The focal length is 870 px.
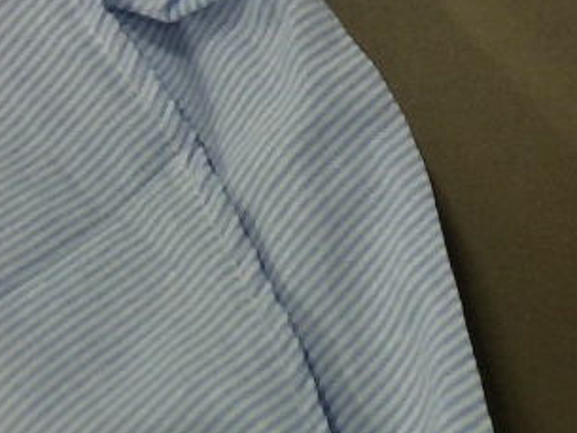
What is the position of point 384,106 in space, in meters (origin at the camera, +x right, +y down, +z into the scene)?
(0.021, -0.024, 0.190)

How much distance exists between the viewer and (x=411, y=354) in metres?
0.181

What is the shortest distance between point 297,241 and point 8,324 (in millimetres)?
72

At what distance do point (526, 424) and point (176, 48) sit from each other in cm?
11.7

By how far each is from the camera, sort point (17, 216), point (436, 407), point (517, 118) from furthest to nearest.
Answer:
point (17, 216)
point (517, 118)
point (436, 407)

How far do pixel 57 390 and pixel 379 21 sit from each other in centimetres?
11.1

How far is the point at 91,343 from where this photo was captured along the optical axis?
0.205 meters

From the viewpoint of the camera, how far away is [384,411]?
0.181m

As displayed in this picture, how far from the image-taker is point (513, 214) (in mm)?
192

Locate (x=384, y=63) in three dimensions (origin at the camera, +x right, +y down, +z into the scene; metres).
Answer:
(0.022, -0.035, 0.199)

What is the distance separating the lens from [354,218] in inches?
7.40

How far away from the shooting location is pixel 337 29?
0.633 ft

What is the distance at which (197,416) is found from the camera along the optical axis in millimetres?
192

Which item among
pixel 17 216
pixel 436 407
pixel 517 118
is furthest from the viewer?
pixel 17 216

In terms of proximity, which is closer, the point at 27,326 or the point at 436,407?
the point at 436,407

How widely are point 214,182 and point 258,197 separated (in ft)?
0.039

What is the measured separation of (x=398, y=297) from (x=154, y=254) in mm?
58

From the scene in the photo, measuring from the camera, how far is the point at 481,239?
19.3cm

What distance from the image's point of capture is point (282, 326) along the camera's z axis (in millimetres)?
188

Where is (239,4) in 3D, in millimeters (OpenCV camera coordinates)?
(-11, -48, 198)

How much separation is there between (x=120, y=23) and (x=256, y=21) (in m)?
0.033

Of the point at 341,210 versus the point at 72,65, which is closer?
the point at 341,210
